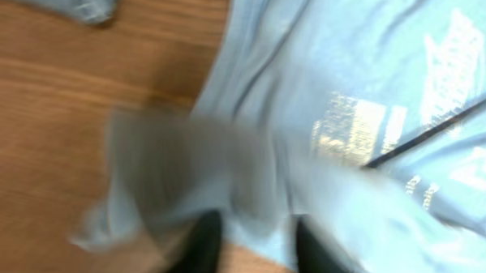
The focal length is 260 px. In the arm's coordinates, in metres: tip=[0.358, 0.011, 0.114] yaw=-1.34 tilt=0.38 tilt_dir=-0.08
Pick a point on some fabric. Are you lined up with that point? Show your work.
Fabric: at (85, 2)
Spot straight below the gripper: (241, 159)
Offset right in the picture ≈ -0.097 m
Offset up in the picture ≈ 0.106 m
Picture right, in the arm's axes = (cos(yaw), sin(yaw)) = (cos(-1.34), sin(-1.34)) = (0.229, -0.973)
Picture up, in the arm's axes = (-sin(yaw), cos(yaw)) = (0.973, 0.229)
Move = offset right × picture right + offset up × picture up = -0.097 × (0.229, -0.973) + 0.106 × (0.973, 0.229) = (0.081, 0.119) m
New position = tip + move = (0.358, 0.011) + (0.081, 0.119) = (0.439, 0.130) m
Length of the move = √(0.081² + 0.119²) = 0.144 m
Lined up (within 0.02 m)? 0.144 ≥ 0.02, so no
